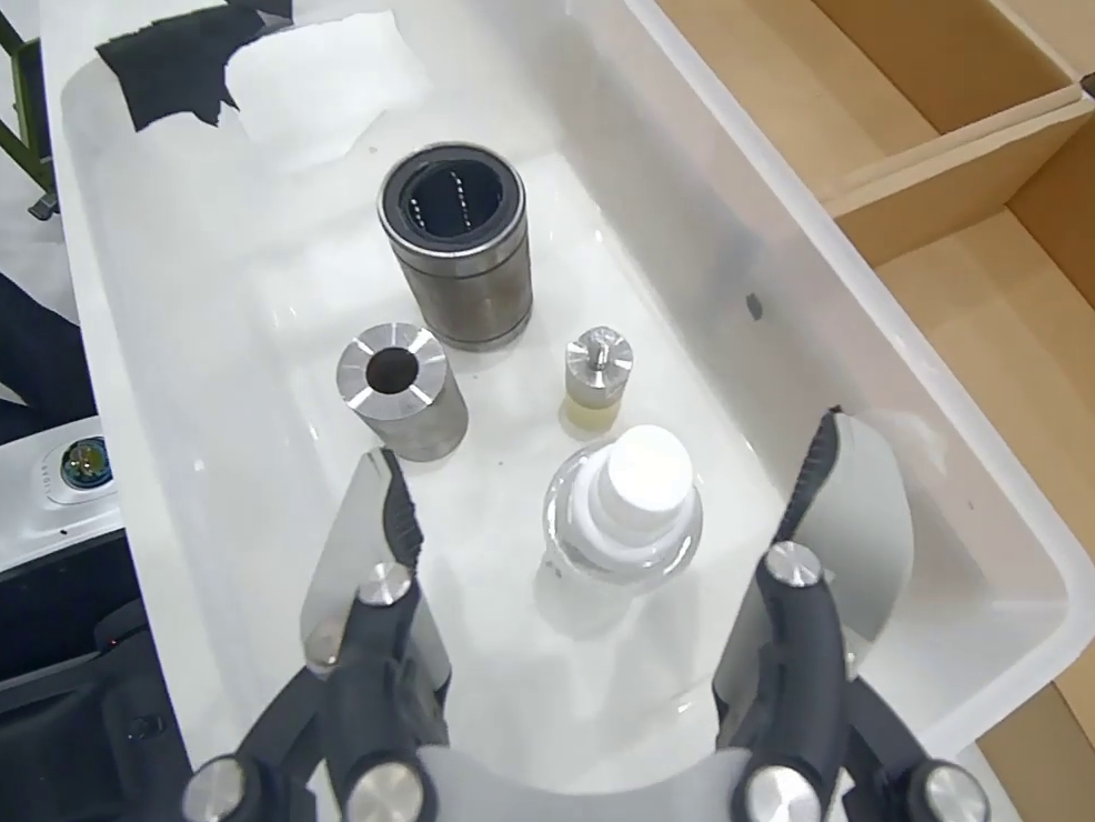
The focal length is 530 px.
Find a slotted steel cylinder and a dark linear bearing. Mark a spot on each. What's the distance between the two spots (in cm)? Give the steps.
Slotted steel cylinder: at (401, 402), depth ≈ 17.9 cm
Dark linear bearing: at (454, 242), depth ≈ 17.8 cm
Difference across the image ≈ 5.7 cm
Depth difference = 17.9 − 17.8 = 0.1 cm
Straight-line distance = √(difference across the image² + depth difference²) = √(5.7² + 0.1²) = 5.7 cm
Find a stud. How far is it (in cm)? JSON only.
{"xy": [595, 377], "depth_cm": 19.3}
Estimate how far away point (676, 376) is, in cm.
24.4
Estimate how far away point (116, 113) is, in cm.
16.3
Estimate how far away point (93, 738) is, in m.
0.447
